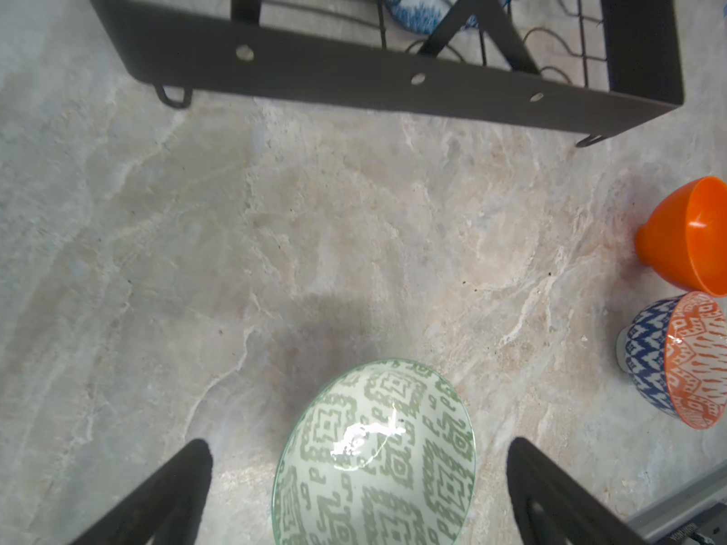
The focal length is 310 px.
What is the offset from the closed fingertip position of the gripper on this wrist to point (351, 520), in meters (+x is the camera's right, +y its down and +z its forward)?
(-0.005, 0.081, 0.080)

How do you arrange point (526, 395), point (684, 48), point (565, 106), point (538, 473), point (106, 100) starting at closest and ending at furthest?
point (538, 473)
point (106, 100)
point (565, 106)
point (526, 395)
point (684, 48)

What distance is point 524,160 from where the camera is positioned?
11.50 inches

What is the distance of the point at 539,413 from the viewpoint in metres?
0.28

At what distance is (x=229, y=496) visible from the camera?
181 mm

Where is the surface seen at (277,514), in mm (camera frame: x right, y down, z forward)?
(-40, 106, 140)

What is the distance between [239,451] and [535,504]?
0.551 ft

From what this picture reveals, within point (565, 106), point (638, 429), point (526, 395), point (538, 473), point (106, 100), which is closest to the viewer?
point (538, 473)

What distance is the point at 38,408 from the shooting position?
152mm

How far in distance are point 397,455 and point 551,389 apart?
18.5cm

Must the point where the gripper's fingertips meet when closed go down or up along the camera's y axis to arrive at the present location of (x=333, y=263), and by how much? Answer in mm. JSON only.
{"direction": "up", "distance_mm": 59}

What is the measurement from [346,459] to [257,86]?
20.8 cm

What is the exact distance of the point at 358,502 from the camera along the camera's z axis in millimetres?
178

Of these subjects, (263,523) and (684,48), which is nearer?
(263,523)

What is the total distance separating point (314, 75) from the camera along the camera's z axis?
0.17m

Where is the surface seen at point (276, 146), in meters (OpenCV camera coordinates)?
(-0.058, -0.079, 0.205)

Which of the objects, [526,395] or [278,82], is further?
[526,395]

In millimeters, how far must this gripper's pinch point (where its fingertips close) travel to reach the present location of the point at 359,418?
98

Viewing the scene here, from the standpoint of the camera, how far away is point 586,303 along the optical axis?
313 mm

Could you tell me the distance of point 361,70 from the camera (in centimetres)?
16.8

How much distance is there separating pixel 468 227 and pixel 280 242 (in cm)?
15.8

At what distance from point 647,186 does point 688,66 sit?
196 millimetres

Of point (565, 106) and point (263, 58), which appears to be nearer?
point (263, 58)

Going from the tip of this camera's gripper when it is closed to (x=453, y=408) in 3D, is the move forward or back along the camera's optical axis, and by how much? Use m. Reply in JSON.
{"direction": "forward", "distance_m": 0.091}

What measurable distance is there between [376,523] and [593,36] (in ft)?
1.44

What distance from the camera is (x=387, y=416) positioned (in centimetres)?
19.0

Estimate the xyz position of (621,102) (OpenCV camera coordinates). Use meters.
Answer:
(0.196, -0.120, 0.237)
